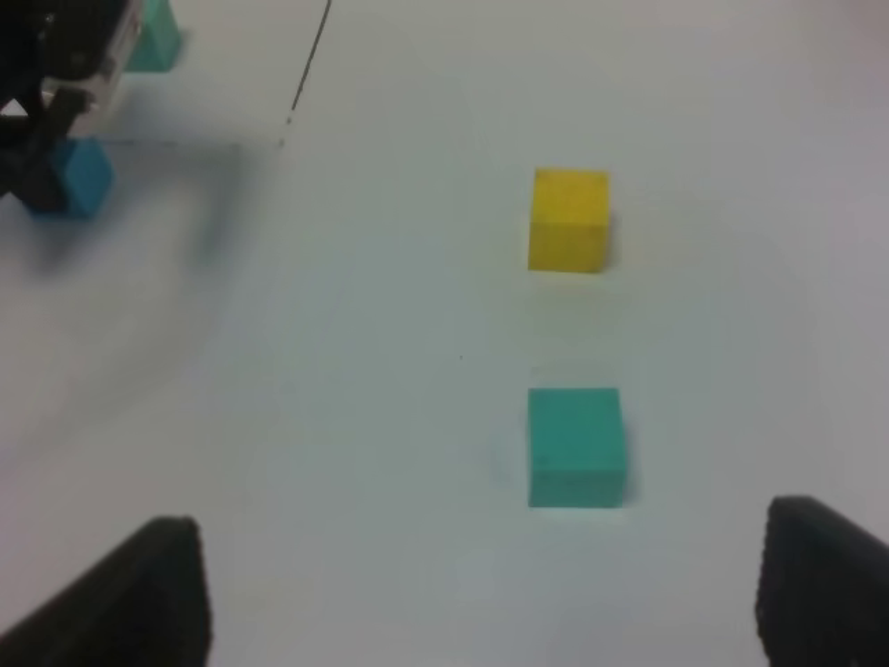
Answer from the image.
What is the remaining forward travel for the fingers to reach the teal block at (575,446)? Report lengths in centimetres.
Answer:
About 21.5 cm.
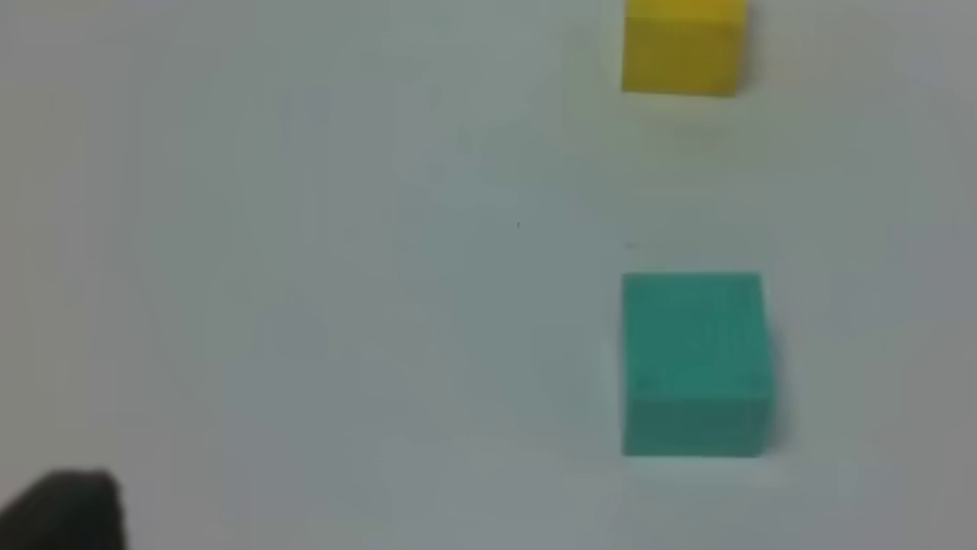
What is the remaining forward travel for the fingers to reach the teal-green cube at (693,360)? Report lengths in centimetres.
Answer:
About 21.6 cm.
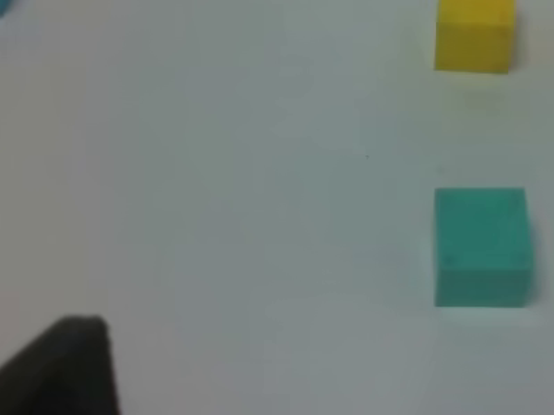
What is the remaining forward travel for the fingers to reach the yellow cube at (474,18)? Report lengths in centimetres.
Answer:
About 33.0 cm.
